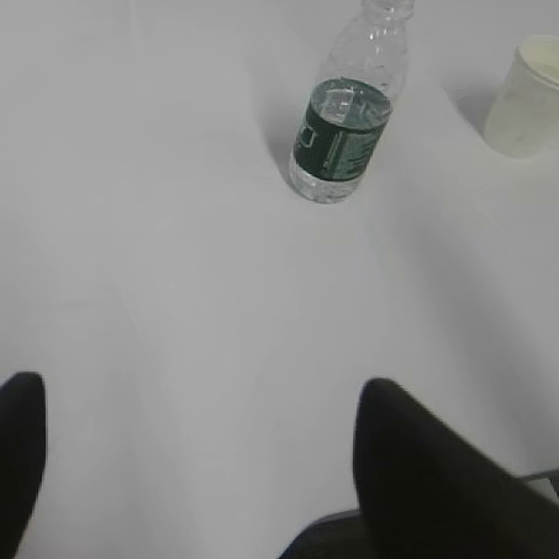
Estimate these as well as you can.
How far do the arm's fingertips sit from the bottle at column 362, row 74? 33.0 cm.
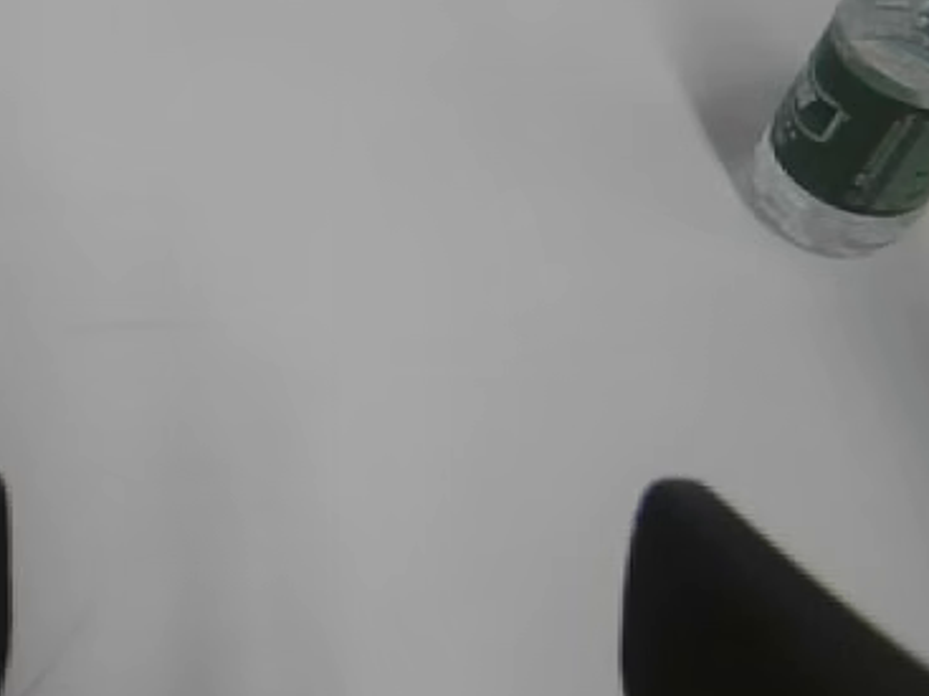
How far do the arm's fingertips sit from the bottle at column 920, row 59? 32.0 cm.
